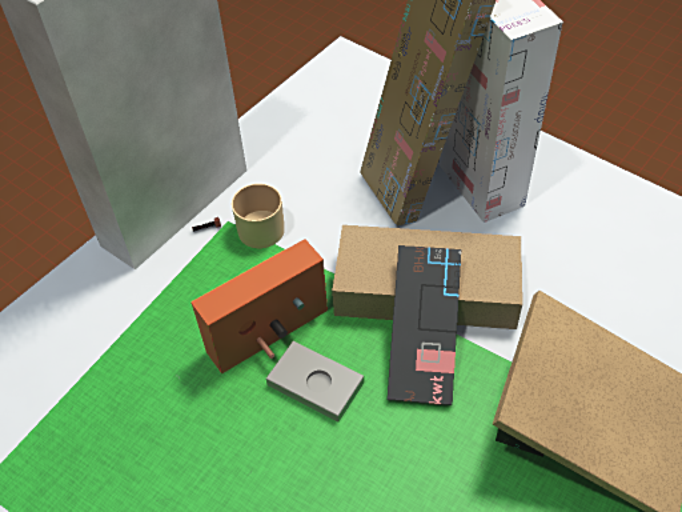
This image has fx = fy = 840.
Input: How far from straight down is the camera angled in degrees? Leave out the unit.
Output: 38
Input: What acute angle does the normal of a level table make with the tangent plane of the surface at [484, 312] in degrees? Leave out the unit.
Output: 0
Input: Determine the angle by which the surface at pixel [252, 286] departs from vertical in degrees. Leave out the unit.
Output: 90
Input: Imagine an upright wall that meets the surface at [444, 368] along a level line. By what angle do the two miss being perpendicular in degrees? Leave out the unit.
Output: 26
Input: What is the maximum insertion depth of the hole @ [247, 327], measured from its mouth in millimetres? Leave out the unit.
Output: 4
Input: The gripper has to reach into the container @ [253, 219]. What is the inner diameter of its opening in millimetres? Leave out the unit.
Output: 39
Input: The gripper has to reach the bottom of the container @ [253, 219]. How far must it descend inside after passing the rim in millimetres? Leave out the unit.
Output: 32
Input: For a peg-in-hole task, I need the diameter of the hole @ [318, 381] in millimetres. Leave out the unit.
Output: 18
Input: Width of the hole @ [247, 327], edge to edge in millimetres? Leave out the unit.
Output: 14
